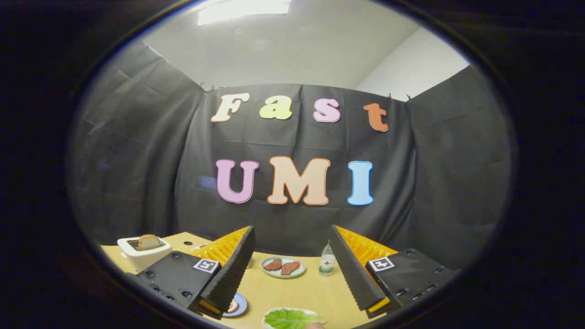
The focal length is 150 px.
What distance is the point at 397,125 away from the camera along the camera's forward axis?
1002mm

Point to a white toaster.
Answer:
[144,253]

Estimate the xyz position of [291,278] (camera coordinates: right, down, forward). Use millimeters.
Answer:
(-20, 540, 491)

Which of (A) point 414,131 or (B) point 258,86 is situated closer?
(A) point 414,131

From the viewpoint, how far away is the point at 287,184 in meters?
0.909

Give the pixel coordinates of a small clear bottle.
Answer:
(327, 262)

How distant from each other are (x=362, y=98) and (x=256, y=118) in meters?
0.925

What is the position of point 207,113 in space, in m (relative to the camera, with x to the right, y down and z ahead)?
(-0.784, -0.577, 1.061)

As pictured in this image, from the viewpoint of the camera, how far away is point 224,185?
3.032ft

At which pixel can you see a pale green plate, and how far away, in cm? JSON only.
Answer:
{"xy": [283, 267], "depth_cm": 56.4}

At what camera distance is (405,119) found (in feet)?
3.340

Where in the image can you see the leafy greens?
(290, 319)

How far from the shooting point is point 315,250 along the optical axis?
2.707ft

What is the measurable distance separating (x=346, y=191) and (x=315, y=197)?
0.209 meters

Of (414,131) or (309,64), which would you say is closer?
(414,131)

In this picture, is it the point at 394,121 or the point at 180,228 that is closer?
the point at 180,228

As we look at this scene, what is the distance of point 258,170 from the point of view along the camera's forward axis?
94.5 centimetres

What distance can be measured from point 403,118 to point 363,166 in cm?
73.9

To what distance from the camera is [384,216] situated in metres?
0.825

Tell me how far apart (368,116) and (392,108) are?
337 millimetres

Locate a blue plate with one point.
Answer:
[241, 303]

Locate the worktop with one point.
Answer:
(292,290)

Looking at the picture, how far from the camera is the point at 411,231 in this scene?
2.516ft
